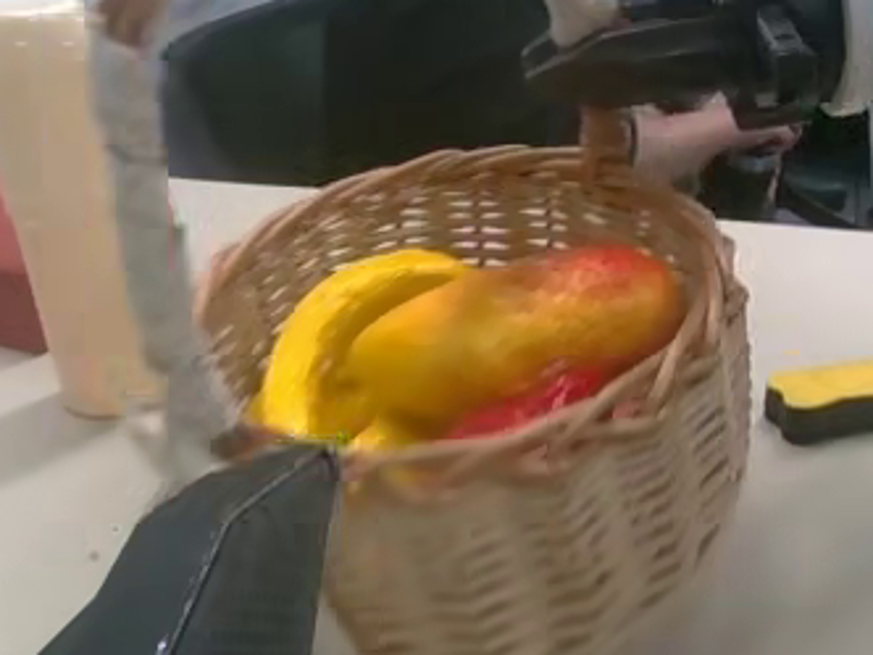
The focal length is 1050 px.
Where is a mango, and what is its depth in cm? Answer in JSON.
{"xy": [474, 343], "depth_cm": 33.4}
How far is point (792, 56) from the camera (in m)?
0.312
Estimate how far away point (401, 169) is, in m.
0.434
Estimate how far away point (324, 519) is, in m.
0.099
